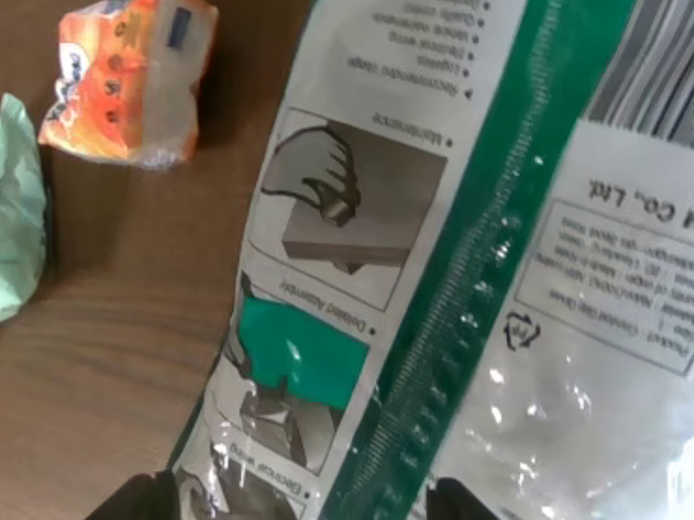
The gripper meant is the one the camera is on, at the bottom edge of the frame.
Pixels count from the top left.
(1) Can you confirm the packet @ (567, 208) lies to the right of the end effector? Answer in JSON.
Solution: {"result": true}
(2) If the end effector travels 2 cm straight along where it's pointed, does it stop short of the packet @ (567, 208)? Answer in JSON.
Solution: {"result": true}
